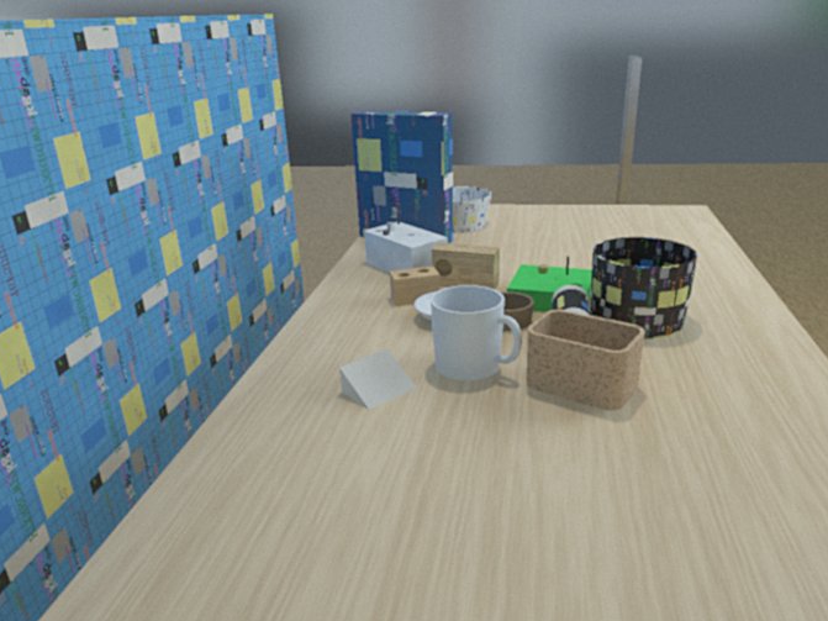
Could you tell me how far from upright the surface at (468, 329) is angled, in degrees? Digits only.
2

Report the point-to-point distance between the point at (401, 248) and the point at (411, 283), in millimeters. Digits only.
124

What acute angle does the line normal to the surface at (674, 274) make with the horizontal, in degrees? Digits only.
0

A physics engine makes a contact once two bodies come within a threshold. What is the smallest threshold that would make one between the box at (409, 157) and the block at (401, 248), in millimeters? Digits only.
70

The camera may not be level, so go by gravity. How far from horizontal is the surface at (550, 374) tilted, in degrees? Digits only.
90

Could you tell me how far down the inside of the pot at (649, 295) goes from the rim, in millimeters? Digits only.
105

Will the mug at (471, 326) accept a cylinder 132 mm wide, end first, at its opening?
No.

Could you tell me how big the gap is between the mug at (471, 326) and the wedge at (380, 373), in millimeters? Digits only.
46

